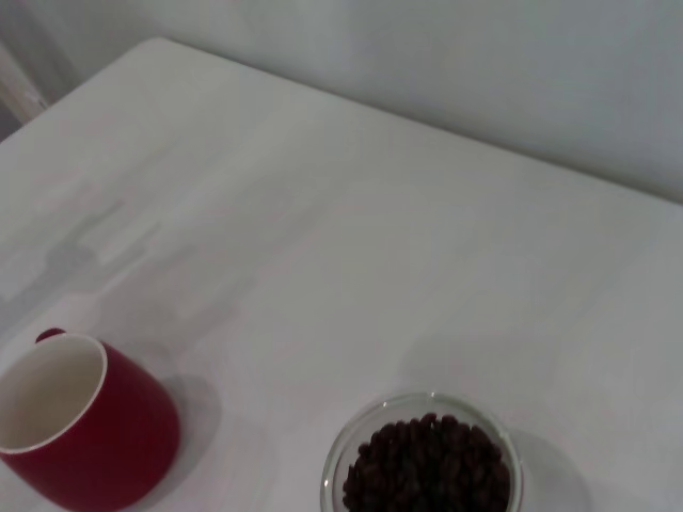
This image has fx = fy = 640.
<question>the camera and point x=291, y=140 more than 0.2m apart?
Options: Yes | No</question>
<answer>Yes</answer>
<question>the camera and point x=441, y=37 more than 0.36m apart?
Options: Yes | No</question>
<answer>Yes</answer>
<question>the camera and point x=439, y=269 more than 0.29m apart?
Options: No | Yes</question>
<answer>Yes</answer>
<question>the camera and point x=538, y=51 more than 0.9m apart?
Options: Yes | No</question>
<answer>No</answer>
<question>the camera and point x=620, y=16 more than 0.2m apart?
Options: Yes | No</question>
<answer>Yes</answer>
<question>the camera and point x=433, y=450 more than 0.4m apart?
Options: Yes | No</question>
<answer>No</answer>
